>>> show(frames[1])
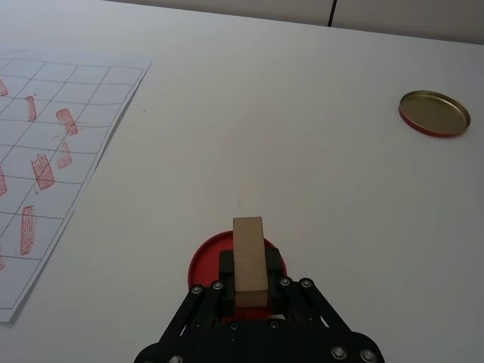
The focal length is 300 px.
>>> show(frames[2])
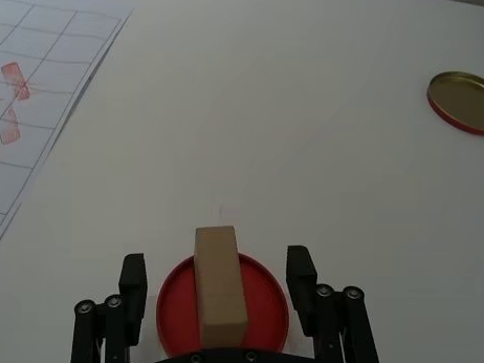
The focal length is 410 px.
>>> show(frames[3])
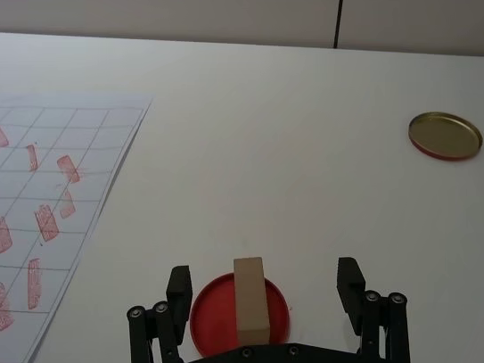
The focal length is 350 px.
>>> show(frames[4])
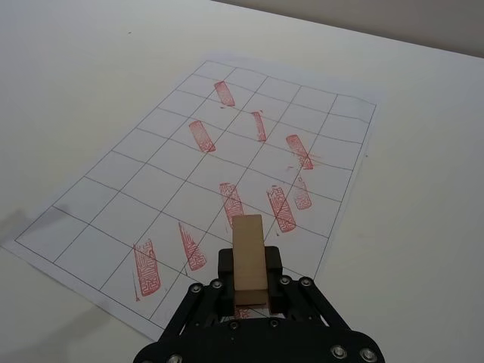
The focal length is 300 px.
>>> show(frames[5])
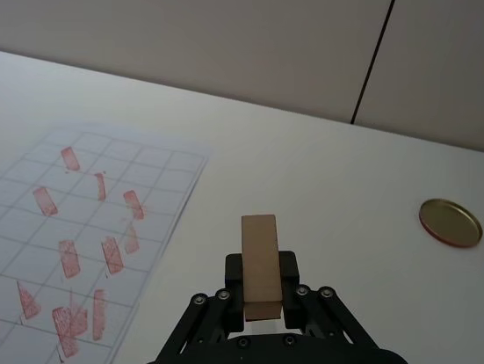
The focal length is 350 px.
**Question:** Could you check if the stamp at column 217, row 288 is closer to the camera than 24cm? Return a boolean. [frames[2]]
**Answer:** True

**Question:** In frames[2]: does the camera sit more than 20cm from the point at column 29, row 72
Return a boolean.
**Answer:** True

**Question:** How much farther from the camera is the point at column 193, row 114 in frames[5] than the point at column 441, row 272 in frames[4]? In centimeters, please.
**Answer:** 25.2cm

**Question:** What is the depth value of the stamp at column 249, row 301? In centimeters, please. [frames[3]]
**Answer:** About 20.5cm

